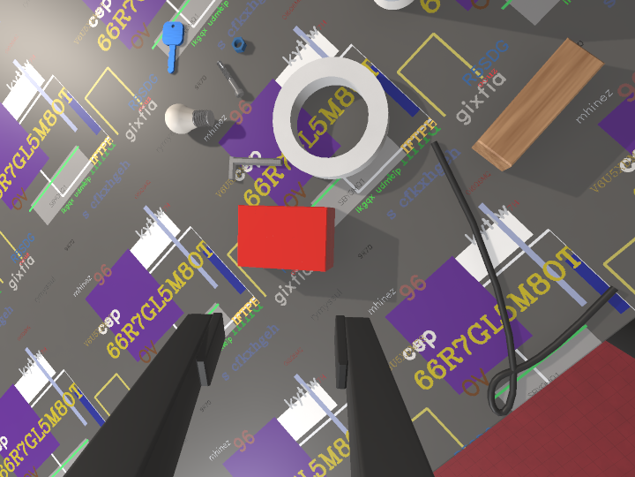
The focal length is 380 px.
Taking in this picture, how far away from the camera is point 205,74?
0.414 meters

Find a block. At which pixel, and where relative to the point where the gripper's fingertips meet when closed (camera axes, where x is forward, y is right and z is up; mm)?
[537, 104], offset (206, 190, 133)

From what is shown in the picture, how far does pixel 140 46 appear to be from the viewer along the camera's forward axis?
1.412 feet

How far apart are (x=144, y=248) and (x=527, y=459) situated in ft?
3.626

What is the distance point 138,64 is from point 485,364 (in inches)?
19.18

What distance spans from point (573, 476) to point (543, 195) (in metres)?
1.022

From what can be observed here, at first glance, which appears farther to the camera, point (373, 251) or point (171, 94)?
point (171, 94)

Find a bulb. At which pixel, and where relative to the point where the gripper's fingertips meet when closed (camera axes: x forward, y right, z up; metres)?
(187, 118), offset (0.289, -0.124, 0.148)

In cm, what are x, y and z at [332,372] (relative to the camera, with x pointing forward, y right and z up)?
(40.0, 1.5, -14.0)

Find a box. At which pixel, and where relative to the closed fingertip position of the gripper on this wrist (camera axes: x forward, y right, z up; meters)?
(286,237), offset (0.256, -0.019, 0.025)

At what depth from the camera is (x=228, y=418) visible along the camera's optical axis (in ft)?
1.411

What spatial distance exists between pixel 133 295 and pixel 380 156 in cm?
32.5

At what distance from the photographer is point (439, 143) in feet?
1.191

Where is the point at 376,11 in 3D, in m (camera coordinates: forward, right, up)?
(0.370, 0.057, 0.220)

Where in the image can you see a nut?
(236, 42)

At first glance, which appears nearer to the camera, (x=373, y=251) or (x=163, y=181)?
(x=373, y=251)

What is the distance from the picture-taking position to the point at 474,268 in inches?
14.25

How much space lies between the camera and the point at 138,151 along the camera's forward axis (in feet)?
1.438

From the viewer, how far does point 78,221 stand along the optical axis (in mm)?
463

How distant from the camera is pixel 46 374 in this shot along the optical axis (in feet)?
1.596

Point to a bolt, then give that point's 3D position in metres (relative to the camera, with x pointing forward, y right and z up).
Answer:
(230, 79), at (0.400, -0.091, 0.166)

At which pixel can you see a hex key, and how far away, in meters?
[251,162], 0.400 meters

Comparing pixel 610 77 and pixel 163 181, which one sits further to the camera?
pixel 163 181
